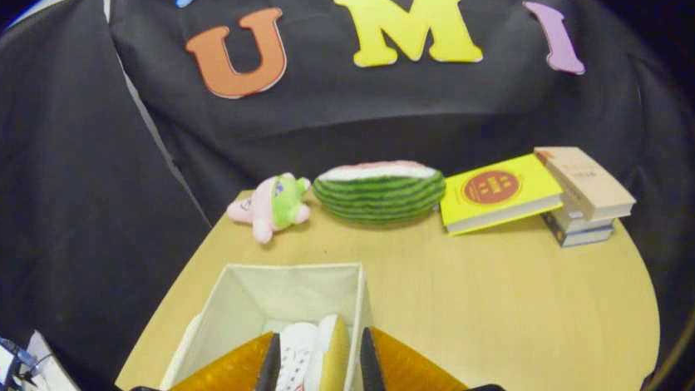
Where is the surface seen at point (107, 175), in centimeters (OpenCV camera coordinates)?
(-75.6, -11.1, 59.7)

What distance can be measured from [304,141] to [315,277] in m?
0.567

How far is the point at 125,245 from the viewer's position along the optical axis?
662 millimetres

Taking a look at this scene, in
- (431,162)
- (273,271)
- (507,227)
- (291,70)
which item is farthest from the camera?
(431,162)

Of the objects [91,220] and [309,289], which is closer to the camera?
[309,289]

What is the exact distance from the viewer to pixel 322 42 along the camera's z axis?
1.970 ft

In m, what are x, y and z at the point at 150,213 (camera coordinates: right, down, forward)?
(-0.696, 0.050, 0.763)

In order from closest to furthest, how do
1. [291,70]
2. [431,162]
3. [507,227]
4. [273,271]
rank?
[273,271], [507,227], [291,70], [431,162]

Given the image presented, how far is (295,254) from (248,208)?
19.9cm

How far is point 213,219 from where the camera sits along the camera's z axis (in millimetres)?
1010

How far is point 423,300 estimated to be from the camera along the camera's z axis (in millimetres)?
411

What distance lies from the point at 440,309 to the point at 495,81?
659mm

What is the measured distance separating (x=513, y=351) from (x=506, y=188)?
378mm

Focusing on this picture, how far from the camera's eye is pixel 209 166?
866 mm

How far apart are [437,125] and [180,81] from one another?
79.9cm

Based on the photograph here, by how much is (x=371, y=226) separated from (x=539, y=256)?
1.311 feet

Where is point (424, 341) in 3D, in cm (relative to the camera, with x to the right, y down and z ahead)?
(12.5, 24.7, 33.7)

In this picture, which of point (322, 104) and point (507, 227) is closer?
point (507, 227)

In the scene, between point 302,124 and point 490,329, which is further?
point 302,124

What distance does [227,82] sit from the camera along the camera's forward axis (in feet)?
2.241

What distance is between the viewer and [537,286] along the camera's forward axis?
1.221 ft

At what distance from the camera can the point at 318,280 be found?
0.309 meters

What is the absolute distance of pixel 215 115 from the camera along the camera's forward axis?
2.446ft
